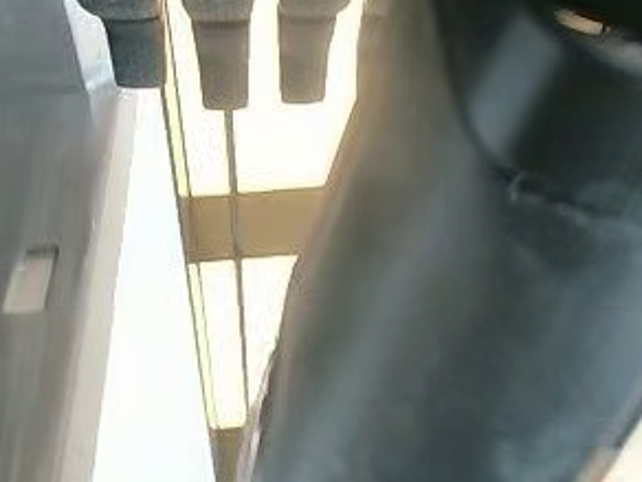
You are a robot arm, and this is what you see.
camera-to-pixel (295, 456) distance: 8.0 cm
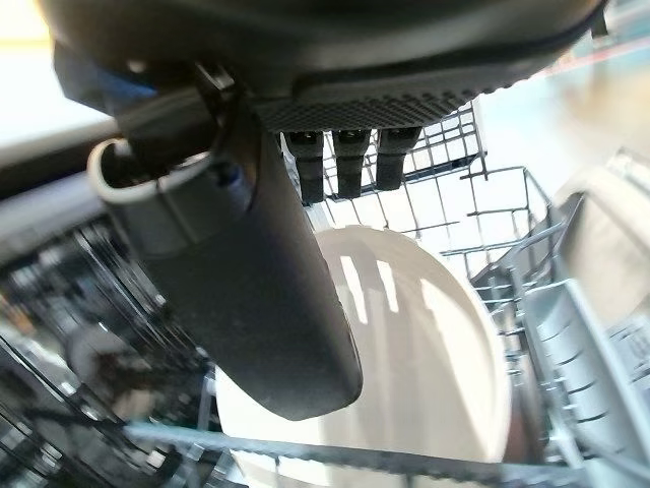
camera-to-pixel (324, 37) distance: 4.6 cm
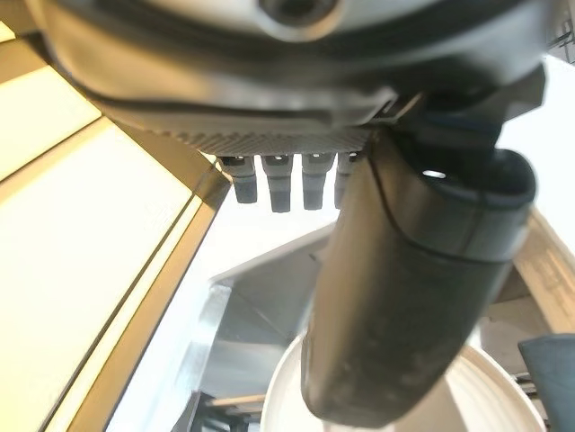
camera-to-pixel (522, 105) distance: 5.5 cm
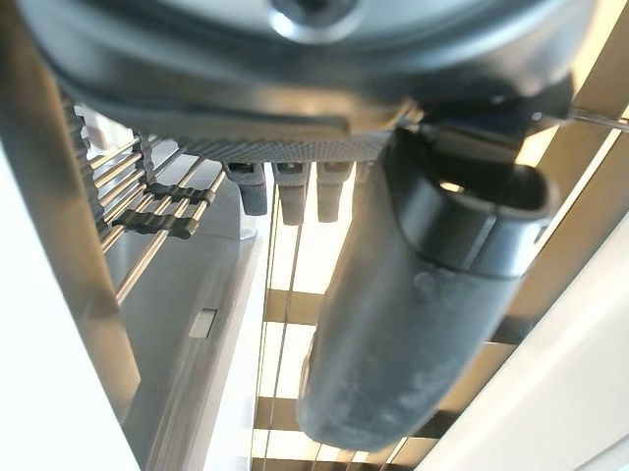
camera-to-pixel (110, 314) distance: 10.3 cm
